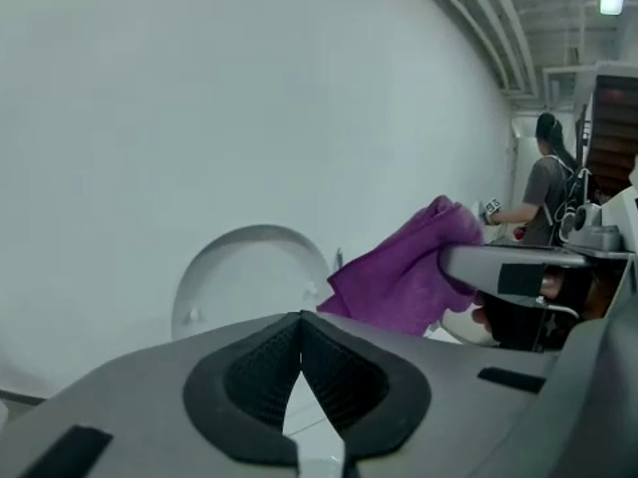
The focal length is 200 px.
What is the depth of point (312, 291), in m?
0.48
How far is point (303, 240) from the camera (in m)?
0.46
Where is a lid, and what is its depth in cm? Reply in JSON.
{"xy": [240, 279], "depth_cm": 39.9}
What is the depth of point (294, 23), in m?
0.56
